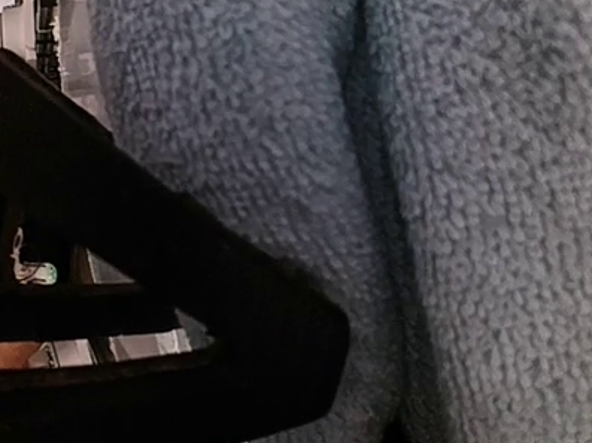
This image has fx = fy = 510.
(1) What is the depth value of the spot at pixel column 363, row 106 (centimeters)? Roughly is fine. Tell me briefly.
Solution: It's 7 centimetres away.
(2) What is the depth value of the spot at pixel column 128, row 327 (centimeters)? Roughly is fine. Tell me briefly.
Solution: It's 10 centimetres away.
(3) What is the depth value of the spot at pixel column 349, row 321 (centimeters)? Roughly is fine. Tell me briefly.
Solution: It's 7 centimetres away.
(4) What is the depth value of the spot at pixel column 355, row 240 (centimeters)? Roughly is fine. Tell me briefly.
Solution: It's 7 centimetres away.
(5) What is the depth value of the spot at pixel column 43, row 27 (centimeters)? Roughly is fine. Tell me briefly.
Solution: It's 66 centimetres away.
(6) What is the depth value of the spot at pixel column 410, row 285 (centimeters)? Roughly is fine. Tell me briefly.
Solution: It's 7 centimetres away.
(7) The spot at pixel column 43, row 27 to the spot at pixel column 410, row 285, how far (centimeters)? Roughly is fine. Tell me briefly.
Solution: Estimated: 78 centimetres.
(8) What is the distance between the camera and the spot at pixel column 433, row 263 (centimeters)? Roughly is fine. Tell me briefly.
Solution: 6 centimetres or so.
